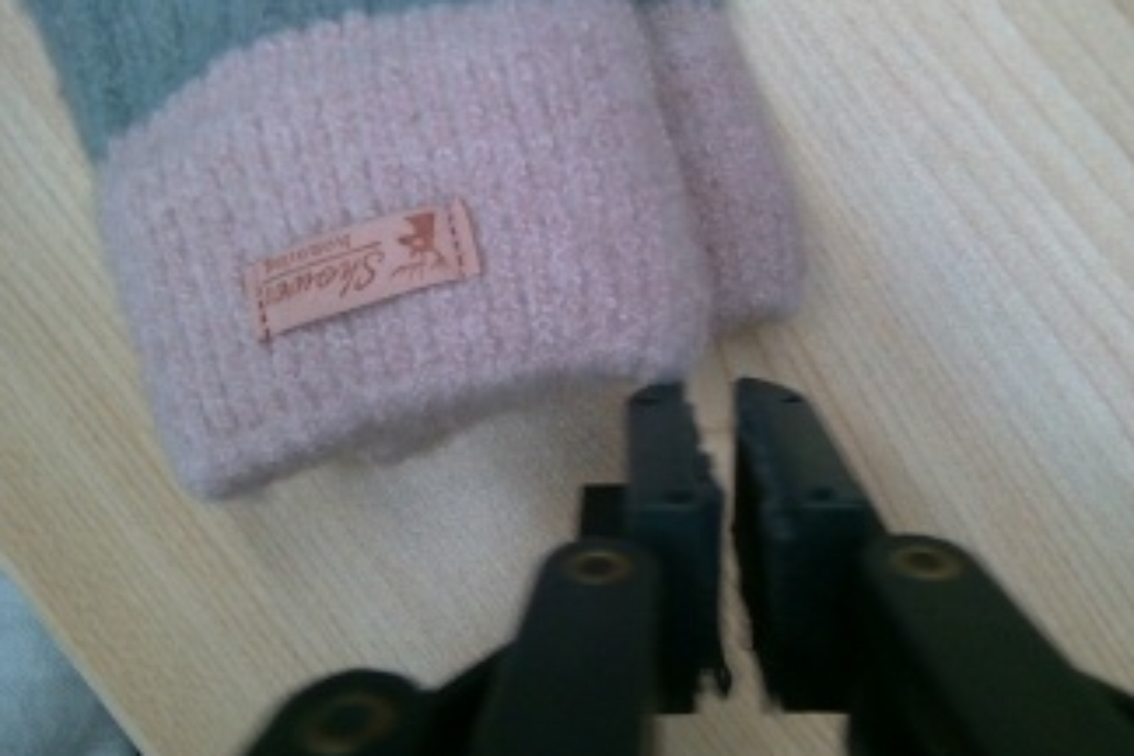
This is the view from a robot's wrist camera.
[request] Sanity check: how long is the small orange label at (x=404, y=253) really?
[A] 3 centimetres [B] 5 centimetres
[reply] A
[request] camera to the small orange label at (x=404, y=253) distance pls
[A] 5 centimetres [B] 10 centimetres
[reply] B
